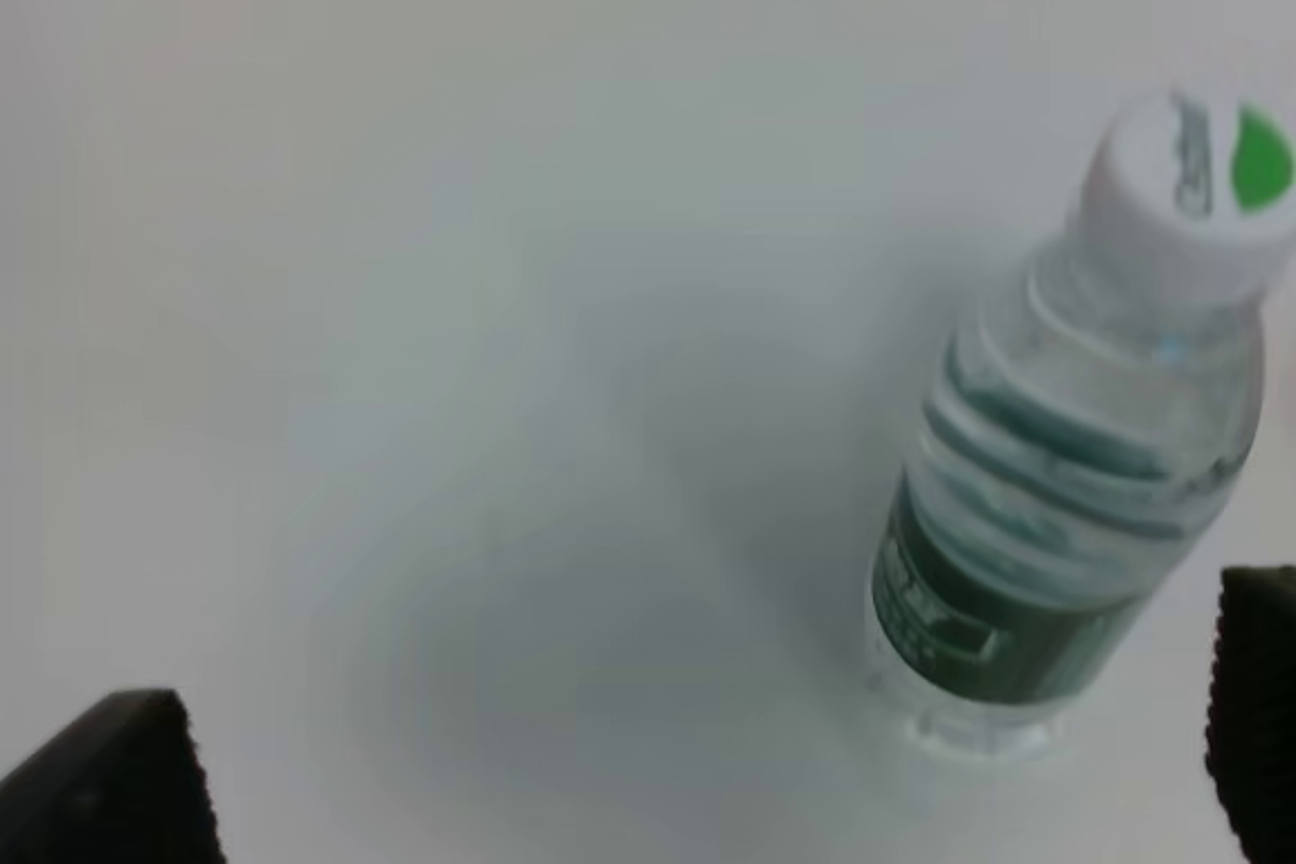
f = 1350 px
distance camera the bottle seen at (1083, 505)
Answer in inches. 9.5 inches.
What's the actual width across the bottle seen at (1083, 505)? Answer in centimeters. 5.6 centimeters.
